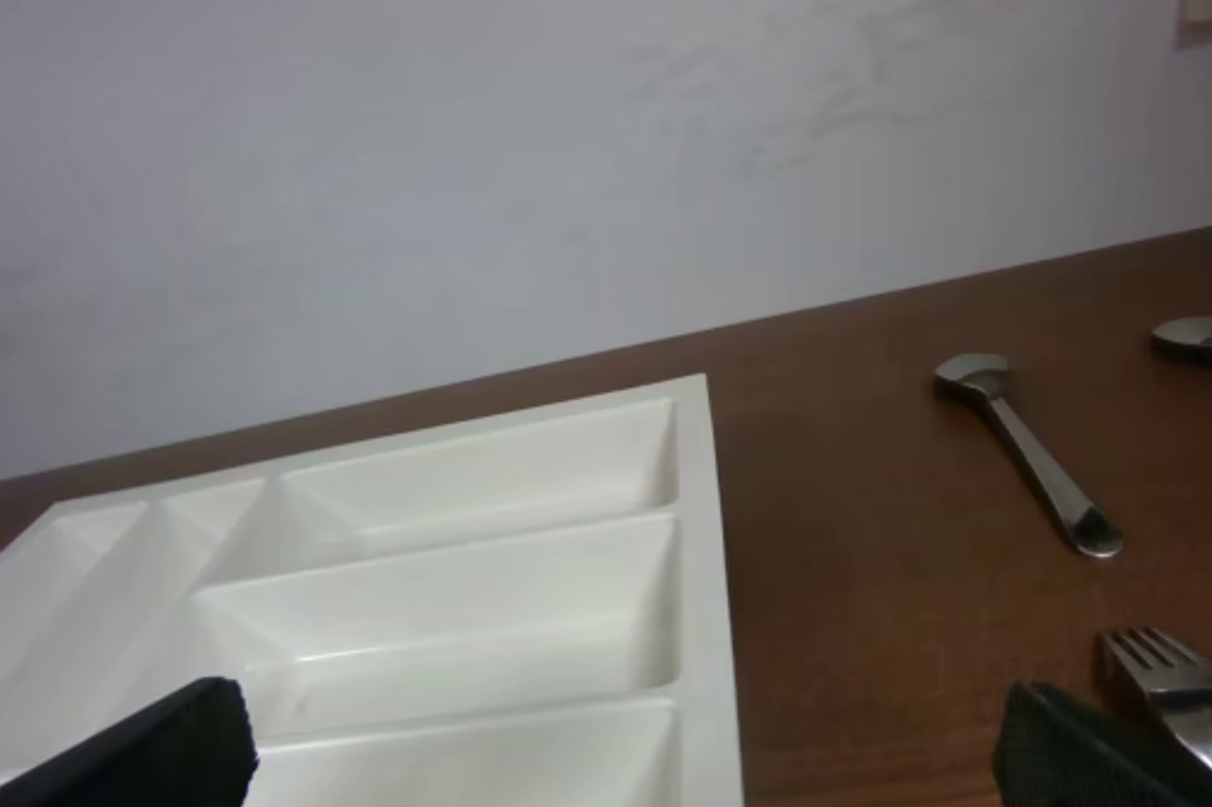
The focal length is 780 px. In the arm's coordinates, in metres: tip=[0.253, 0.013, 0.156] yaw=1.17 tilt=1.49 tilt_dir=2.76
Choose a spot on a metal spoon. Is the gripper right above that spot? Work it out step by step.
Metal spoon: pixel (972, 377)
Where the gripper would land: below the image
Offset right in the image ≈ 0.167 m
Offset up in the image ≈ 0.336 m
Image right, in the arm's axes = (cos(yaw), sin(yaw)) = (cos(1.17), sin(1.17)) = (0.390, 0.921)
Image up, in the arm's axes = (-sin(yaw), cos(yaw)) = (-0.921, 0.390)
Move = offset right * image right + offset up * image up = 0.167 * (0.390, 0.921) + 0.336 * (-0.921, 0.390) = (-0.244, 0.285) m
New position = tip + move = (0.253, 0.013) + (-0.244, 0.285) = (0.009, 0.298) m
Distance to move = sqrt((-0.244)^2 + 0.285^2) = 0.375 m
Lined up (within 0.02 m)? 0.375 >= 0.02, so no
